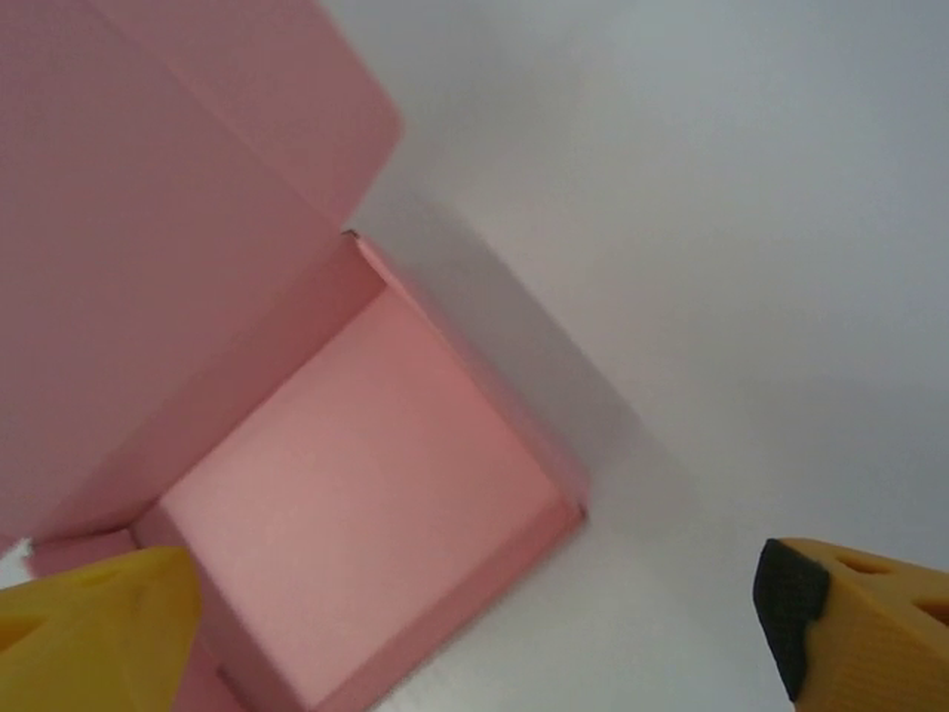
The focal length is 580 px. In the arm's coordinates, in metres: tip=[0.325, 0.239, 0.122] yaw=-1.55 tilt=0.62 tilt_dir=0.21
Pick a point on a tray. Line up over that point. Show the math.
Tray: at (356, 505)
Going straight down, the gripper lands at: (522, 507)
Error right in the picture ≈ -0.058 m
Error up in the picture ≈ -0.001 m
Picture right, in the arm's axes = (cos(yaw), sin(yaw)) = (cos(-1.55), sin(-1.55)) = (0.021, -1.000)
Picture up, in the arm's axes = (-sin(yaw), cos(yaw)) = (1.000, 0.021)
Move = error right × picture right + error up × picture up = -0.058 × (0.021, -1.000) + (-0.001) × (1.000, 0.021) = (-0.002, 0.058) m
Goal = tip + move = (0.325, 0.239) + (-0.002, 0.058) = (0.323, 0.297) m
Distance to move = √((-0.002)² + 0.058²) = 0.058 m
Already lined up (within 0.02 m)? 0.058 ≥ 0.02, so no
